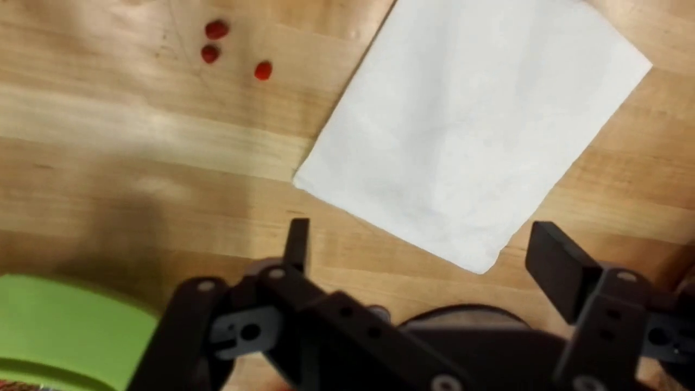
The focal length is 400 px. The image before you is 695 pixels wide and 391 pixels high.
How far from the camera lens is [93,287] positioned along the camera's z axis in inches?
5.92

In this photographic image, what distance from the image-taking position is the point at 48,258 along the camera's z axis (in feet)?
0.726

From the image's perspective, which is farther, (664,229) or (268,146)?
(664,229)

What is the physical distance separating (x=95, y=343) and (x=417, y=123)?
0.177 meters

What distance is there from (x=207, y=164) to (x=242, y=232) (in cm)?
4.5

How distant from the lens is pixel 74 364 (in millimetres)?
149

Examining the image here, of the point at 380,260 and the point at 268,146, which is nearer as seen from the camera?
the point at 268,146

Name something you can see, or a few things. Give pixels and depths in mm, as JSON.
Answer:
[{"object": "white napkin", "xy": [461, 131], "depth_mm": 224}]

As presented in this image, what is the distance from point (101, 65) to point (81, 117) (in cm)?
2.8

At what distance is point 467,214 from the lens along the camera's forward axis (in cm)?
24.8

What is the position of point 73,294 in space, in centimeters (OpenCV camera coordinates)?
(-10.1, 3.6, 14.6)

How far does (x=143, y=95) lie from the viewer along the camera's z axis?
0.195m

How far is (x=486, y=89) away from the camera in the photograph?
0.216 m

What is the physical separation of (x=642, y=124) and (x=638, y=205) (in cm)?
5.8

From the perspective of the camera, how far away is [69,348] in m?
0.148

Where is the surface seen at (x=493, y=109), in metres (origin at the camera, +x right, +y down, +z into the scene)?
(0.080, -0.048, 0.221)

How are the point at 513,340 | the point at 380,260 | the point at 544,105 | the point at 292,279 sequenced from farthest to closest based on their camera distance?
1. the point at 380,260
2. the point at 544,105
3. the point at 292,279
4. the point at 513,340

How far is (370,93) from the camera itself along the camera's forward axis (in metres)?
0.208
